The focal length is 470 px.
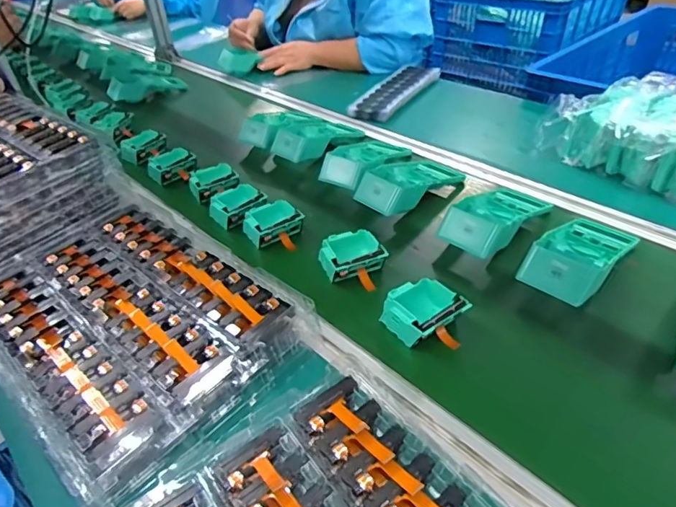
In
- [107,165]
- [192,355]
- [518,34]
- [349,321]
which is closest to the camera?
[192,355]

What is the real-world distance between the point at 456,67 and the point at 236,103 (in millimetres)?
967

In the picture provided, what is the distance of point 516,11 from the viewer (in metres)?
1.733

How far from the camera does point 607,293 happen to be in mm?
601

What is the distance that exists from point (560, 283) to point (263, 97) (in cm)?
89.6

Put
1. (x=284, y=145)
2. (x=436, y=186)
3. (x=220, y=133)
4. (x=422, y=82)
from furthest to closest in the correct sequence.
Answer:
1. (x=220, y=133)
2. (x=422, y=82)
3. (x=284, y=145)
4. (x=436, y=186)

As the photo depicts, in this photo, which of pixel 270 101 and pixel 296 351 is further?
pixel 270 101

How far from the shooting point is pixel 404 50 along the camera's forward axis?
123.0 cm

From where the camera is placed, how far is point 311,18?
128.0 cm

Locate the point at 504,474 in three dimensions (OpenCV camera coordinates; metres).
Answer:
(0.145, 0.195, 0.412)

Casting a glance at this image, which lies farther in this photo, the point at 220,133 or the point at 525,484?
the point at 220,133

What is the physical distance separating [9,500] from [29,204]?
15.29 inches

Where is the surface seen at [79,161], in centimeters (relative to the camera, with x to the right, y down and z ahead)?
(-36.1, -12.6, 64.8)

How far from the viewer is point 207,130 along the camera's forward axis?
1.405 m

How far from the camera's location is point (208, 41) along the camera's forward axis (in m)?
1.559

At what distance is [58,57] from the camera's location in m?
1.596

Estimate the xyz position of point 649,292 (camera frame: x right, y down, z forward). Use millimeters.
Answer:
(377, 50, 598)

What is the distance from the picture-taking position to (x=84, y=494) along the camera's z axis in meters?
0.366

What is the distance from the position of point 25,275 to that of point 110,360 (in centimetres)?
20.7

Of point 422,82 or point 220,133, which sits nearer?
point 422,82

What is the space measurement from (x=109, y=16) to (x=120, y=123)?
116.7 centimetres

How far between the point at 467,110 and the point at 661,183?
46.1cm

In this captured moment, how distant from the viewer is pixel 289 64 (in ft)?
4.191
